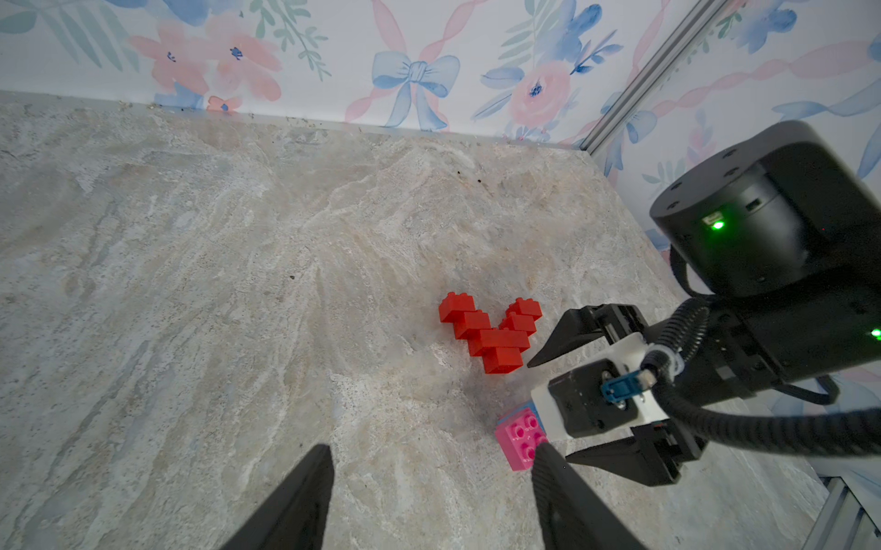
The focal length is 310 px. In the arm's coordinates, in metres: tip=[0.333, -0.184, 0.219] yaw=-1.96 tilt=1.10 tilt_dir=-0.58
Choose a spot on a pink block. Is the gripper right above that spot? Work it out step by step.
Pink block: at (518, 432)
Going straight down, the gripper lands at: (345, 484)
Error right in the image ~ 0.122 m
Error up in the image ~ 0.033 m
Image right, in the arm's axes = (cos(yaw), sin(yaw)) = (cos(-1.96), sin(-1.96)) = (-0.379, -0.925)
Image up, in the arm's axes = (-sin(yaw), cos(yaw)) = (0.925, -0.379)
Move = error right * image right + error up * image up = 0.122 * (-0.379, -0.925) + 0.033 * (0.925, -0.379) = (-0.016, -0.125) m
New position = tip + move = (0.333, -0.184) + (-0.016, -0.125) = (0.317, -0.309) m
Distance to move = sqrt((-0.016)**2 + (-0.125)**2) = 0.126 m
Lined up (within 0.02 m)? 0.126 >= 0.02, so no
